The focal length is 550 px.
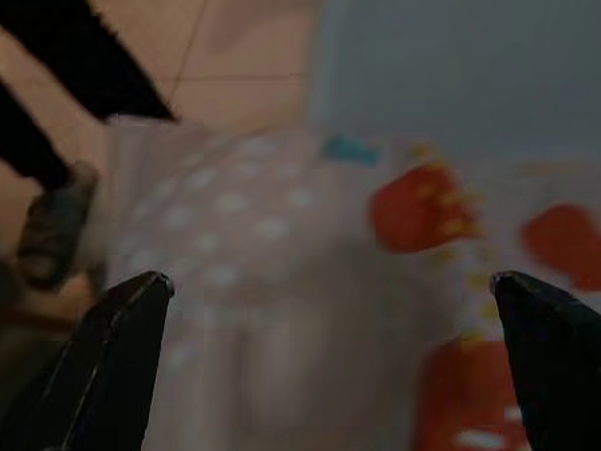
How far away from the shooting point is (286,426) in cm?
23.4

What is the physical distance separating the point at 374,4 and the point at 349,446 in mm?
239

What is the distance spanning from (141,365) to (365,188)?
0.231m

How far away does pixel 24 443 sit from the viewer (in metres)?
0.066

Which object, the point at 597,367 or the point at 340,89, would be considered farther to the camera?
the point at 340,89

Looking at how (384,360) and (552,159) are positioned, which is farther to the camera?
(552,159)

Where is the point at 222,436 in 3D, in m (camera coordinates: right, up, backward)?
(-0.034, -0.091, -0.237)

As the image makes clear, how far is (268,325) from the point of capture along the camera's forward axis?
259 mm

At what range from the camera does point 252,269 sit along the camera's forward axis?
10.90 inches

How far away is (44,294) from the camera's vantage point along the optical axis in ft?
3.619

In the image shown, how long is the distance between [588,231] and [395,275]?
0.117m

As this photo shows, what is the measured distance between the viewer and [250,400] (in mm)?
242

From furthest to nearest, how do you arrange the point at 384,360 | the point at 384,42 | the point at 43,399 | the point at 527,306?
the point at 384,42 → the point at 384,360 → the point at 527,306 → the point at 43,399

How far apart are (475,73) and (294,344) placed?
21.6 cm

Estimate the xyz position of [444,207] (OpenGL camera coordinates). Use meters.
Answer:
(0.076, 0.009, -0.291)

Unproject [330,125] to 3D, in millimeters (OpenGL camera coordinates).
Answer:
(20, 64, -353)

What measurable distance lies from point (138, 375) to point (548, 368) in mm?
67

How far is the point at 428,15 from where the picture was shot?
0.331 m

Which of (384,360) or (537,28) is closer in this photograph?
(384,360)

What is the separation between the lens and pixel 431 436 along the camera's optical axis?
0.752ft

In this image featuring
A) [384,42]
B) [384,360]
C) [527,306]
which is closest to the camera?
[527,306]

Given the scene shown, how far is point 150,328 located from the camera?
10.0 cm

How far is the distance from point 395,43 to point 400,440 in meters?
0.226
